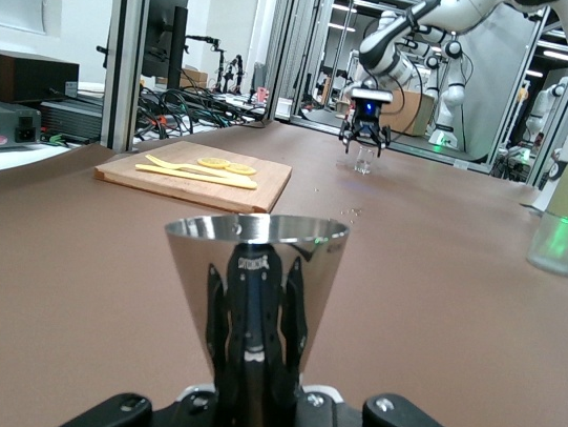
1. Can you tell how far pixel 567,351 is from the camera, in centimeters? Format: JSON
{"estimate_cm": 38.1}
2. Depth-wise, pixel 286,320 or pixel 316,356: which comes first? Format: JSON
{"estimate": "pixel 286,320"}
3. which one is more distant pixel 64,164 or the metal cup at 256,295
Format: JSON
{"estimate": "pixel 64,164"}
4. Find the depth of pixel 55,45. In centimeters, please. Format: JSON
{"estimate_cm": 274.4}
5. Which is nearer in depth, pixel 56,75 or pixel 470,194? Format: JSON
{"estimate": "pixel 56,75"}
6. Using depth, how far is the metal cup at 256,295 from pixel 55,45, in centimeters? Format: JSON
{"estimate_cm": 326.7}
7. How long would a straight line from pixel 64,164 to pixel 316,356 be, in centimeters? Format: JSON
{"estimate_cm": 46.7}
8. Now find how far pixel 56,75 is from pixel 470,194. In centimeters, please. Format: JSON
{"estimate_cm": 105.5}
